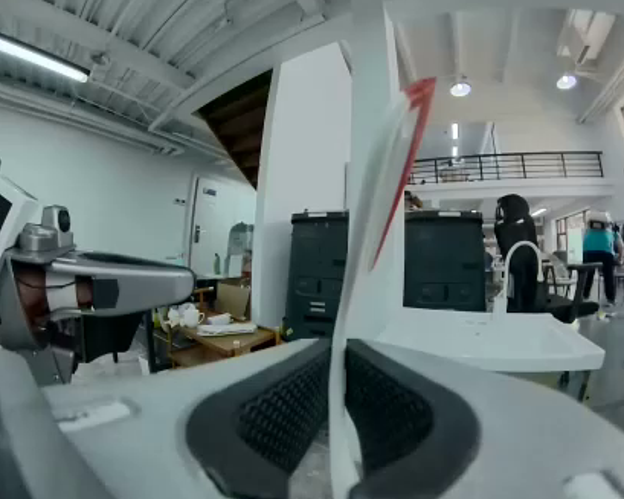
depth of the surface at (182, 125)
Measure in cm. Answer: roughly 286 cm
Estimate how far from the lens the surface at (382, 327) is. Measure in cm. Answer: roughly 91 cm
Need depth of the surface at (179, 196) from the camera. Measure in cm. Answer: roughly 367 cm
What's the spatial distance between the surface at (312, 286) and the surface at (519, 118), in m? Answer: roughly 7.10 m
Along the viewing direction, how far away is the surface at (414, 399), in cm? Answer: roughly 7 cm
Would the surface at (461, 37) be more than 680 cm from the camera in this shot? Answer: no
